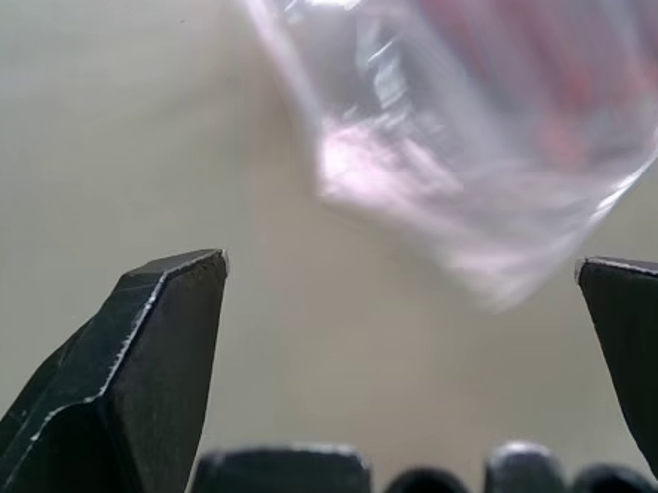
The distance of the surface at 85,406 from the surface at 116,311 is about 1.5 cm.
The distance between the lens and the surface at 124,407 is 6.2 cm.
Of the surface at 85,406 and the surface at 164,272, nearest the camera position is the surface at 85,406.
